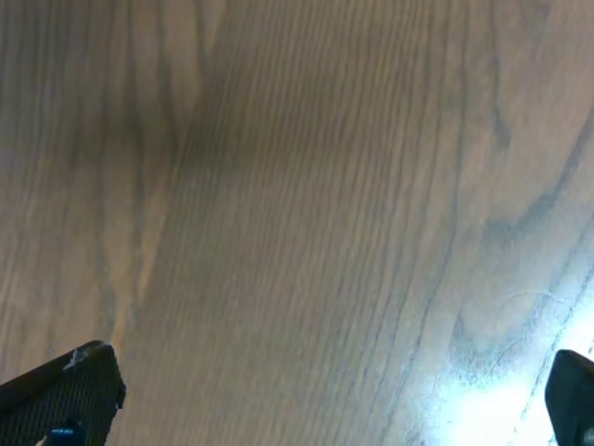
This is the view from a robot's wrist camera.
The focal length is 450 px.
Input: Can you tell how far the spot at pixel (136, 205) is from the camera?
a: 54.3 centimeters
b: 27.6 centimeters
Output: b
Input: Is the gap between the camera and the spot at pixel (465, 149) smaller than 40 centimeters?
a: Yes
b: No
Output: a
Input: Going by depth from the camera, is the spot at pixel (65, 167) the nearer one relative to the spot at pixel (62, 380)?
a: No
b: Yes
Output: a
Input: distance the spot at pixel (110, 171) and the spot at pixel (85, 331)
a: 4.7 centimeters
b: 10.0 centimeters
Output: b
